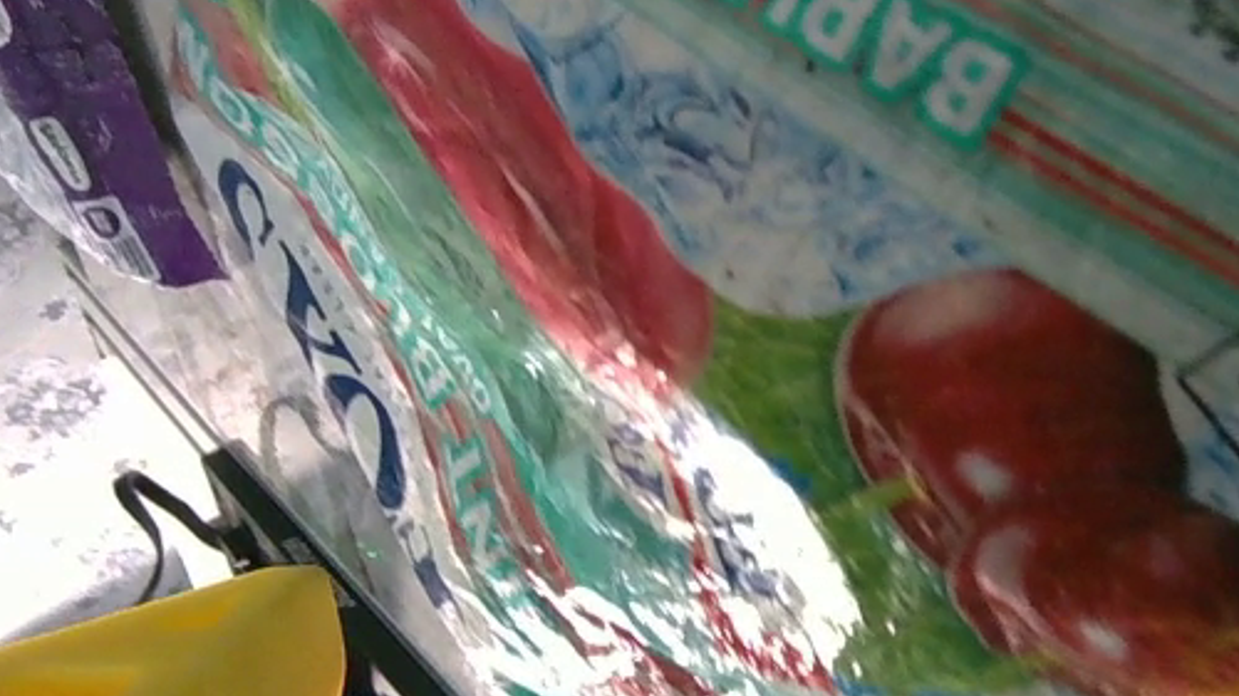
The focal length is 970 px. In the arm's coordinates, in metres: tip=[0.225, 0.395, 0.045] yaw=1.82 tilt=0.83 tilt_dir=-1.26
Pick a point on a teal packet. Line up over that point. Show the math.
Teal packet: at (719, 216)
Spot straight below the gripper: (708, 607)
Offset right in the picture ~ 0.010 m
Offset up in the picture ~ 0.048 m
Picture right, in the arm's axes = (cos(yaw), sin(yaw)) = (cos(1.82), sin(1.82)) = (-0.247, 0.969)
Picture up, in the arm's axes = (-sin(yaw), cos(yaw)) = (-0.969, -0.247)
Move = offset right * picture right + offset up * picture up = 0.010 * (-0.247, 0.969) + 0.048 * (-0.969, -0.247) = (-0.049, -0.002) m
Goal = tip + move = (0.225, 0.395) + (-0.049, -0.002) = (0.176, 0.393) m
Distance to move = sqrt((-0.049)**2 + (-0.002)**2) = 0.049 m
Lined up already (within 0.02 m)? 0.049 >= 0.02, so no
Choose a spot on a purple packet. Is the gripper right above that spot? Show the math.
Purple packet: at (26, 43)
Spot straight below the gripper: (708, 607)
Offset right in the picture ~ -0.249 m
Offset up in the picture ~ 0.007 m
Picture right, in the arm's axes = (cos(yaw), sin(yaw)) = (cos(1.82), sin(1.82)) = (-0.247, 0.969)
Picture up, in the arm's axes = (-sin(yaw), cos(yaw)) = (-0.969, -0.247)
Move = offset right * picture right + offset up * picture up = -0.249 * (-0.247, 0.969) + 0.007 * (-0.969, -0.247) = (0.055, -0.243) m
Goal = tip + move = (0.225, 0.395) + (0.055, -0.243) = (0.280, 0.152) m
Distance to move = sqrt(0.055**2 + (-0.243)**2) = 0.249 m
Lined up (within 0.02 m)? 0.249 >= 0.02, so no
